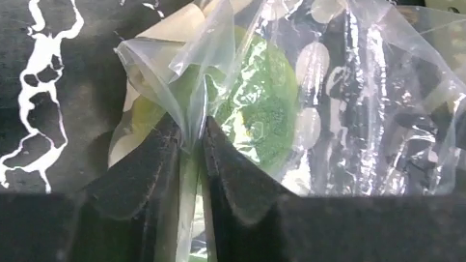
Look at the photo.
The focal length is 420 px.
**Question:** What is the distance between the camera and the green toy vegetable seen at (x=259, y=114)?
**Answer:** Roughly 163 mm.

